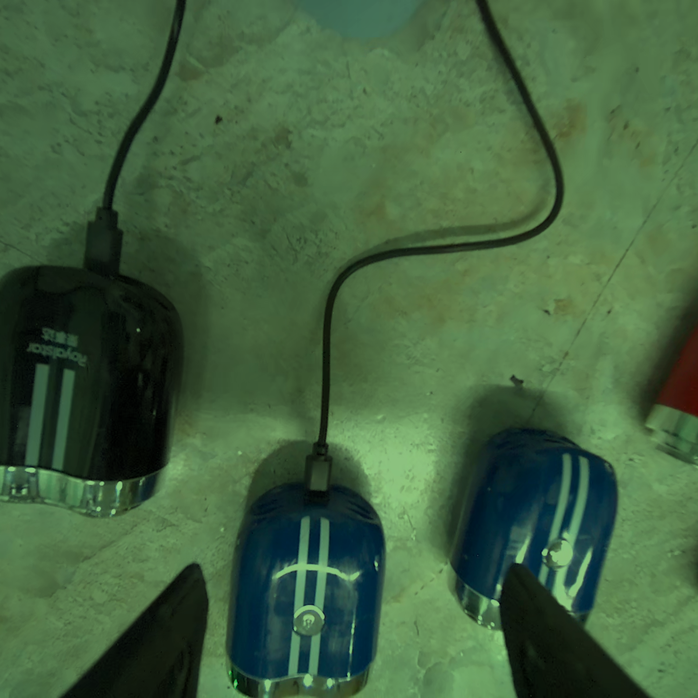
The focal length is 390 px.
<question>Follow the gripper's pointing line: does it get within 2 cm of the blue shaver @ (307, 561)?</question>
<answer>nope</answer>
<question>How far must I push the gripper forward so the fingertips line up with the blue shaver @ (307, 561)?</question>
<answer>2.5 cm</answer>
